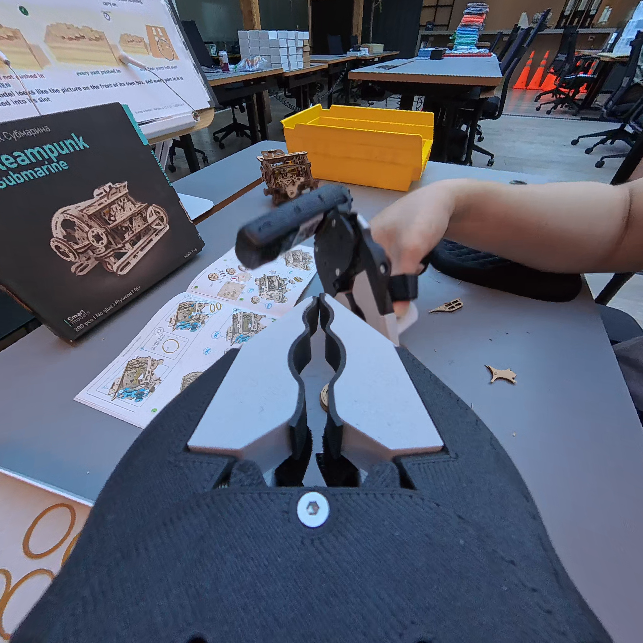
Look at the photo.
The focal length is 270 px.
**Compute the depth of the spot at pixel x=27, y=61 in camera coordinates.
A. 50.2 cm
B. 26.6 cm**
B.

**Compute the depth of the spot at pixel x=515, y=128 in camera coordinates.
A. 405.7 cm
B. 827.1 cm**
A.

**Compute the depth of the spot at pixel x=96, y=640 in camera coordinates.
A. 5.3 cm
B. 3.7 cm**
B.

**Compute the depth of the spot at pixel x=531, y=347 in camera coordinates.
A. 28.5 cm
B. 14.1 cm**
A.

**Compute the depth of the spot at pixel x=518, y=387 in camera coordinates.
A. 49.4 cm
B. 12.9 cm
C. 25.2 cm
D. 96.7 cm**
C.

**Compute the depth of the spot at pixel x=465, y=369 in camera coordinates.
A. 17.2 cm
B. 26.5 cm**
B.

